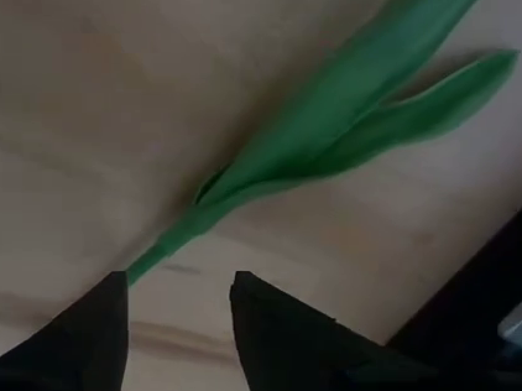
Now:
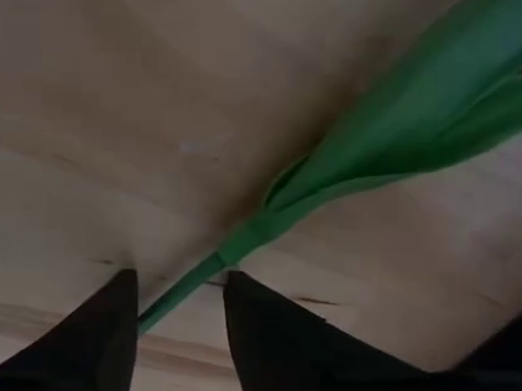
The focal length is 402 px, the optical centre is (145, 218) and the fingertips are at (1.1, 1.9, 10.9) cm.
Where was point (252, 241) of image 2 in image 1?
[186, 235]
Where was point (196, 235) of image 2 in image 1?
[149, 223]
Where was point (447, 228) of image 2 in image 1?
[372, 216]
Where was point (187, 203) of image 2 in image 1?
[145, 194]
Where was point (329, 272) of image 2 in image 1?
[272, 254]
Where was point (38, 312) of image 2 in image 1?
[25, 300]
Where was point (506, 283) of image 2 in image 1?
[427, 262]
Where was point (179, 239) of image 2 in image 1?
[138, 226]
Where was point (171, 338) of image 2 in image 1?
[154, 323]
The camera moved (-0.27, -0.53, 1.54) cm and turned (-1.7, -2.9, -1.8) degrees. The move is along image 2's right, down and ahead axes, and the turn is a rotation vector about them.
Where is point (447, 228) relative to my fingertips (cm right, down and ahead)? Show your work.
Same point in image 1: (372, 216)
Lens distortion: small
Without the rotation = (372, 216) rotated by (1.7, 2.9, 1.8) degrees = (400, 212)
Disparity in x = 400 - 447 = -47 px
Pixels from centre = 400 - 145 = 255 px
Depth = (focal length * move right - pixels from centre * move ahead) / disparity = (402 * (-0.27) - 255 * 1.54) / (-47) = (-108.54 - 392.7) / (-47) = -501.24 / (-47) = 10.7 cm
Right of the camera = (x - centre x) * depth / focal length = (447 - 145) * 10.7 / 402 = 8.0 cm
Down from the camera = (y - centre y) * depth / focal length = (228 - 218) * 10.7 / 402 = 0.3 cm
From the fingertips = (right, down, depth) - fingertips = (8.0, 0.3, 10.7) - (1.1, 1.9, 10.9) = (6.9, -1.6, -0.2) cm
Is that point where the fingertips would close? no
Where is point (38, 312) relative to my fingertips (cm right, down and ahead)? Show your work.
Same point in image 1: (25, 300)
Lens distortion: small
Without the rotation = (25, 300) rotated by (1.7, 2.9, 1.8) degrees = (45, 283)
Disparity in y = 283 - 312 = -29 px
Pixels from centre = 283 - 218 = 65 px
Depth = (focal length * move down - pixels from centre * move ahead) / disparity = (402 * (-0.53) - 65 * 1.54) / (-29) = (-213.06 - 100.1) / (-29) = -313.16 / (-29) = 10.8 cm
Right of the camera = (x - centre x) * depth / focal length = (38 - 145) * 10.8 / 402 = -2.9 cm
Down from the camera = (y - centre y) * depth / focal length = (312 - 218) * 10.8 / 402 = 2.5 cm
From the fingertips = (right, down, depth) - fingertips = (-2.9, 2.5, 10.8) - (1.1, 1.9, 10.9) = (-4.0, 0.6, -0.1) cm
Is that point where the fingertips would close? maybe
